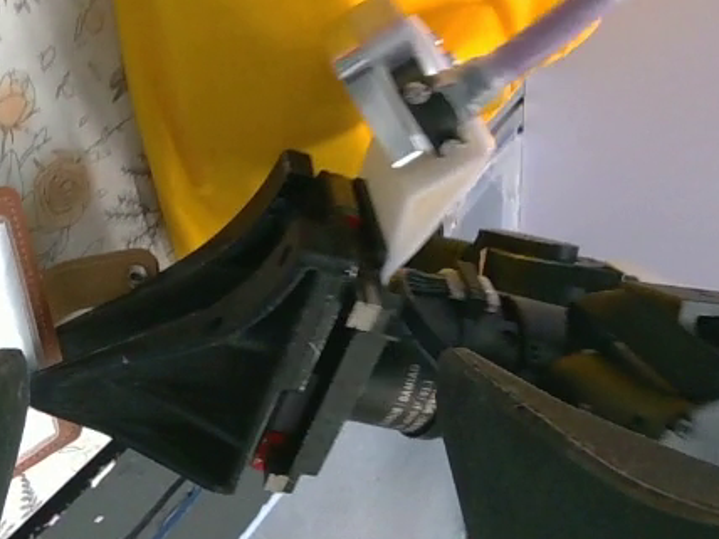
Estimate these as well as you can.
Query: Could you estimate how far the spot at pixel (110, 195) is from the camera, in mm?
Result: About 277 millimeters.
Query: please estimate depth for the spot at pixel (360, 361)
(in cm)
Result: About 21.8 centimeters.
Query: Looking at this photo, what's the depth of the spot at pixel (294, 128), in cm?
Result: About 26.2 centimeters.
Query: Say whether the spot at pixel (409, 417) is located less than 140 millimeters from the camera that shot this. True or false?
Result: False.
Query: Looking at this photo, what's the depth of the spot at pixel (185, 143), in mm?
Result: About 281 millimeters.
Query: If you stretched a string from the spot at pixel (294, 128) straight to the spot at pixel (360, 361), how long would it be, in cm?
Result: About 9.3 centimeters.
